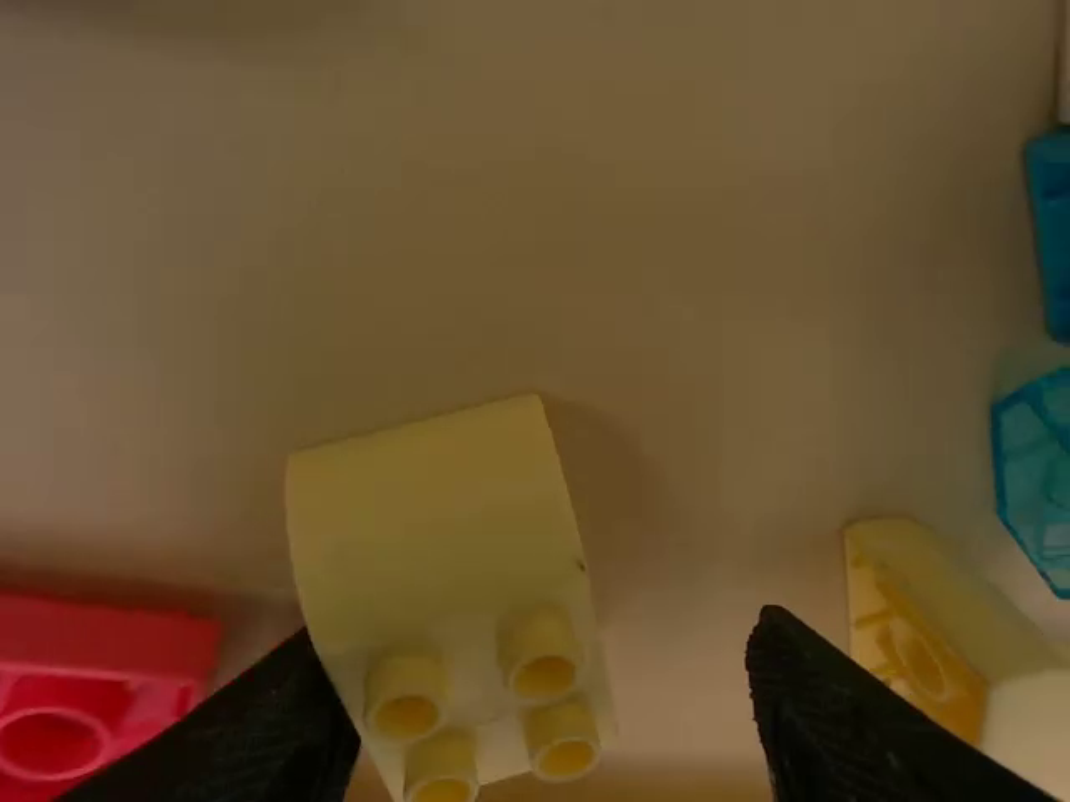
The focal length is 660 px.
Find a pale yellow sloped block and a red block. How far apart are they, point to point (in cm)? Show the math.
Pale yellow sloped block: pixel (438, 553), depth ≈ 7.1 cm
Red block: pixel (101, 677), depth ≈ 7.7 cm
Offset across the image ≈ 4.4 cm
Depth offset = 7.7 − 7.1 = 0.6 cm
Total distance = √(offset across the image² + depth offset²) = √(4.4² + 0.6²) = 4.4 cm
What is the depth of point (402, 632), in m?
0.070
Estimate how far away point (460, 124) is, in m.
0.067
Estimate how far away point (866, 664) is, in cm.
10.8
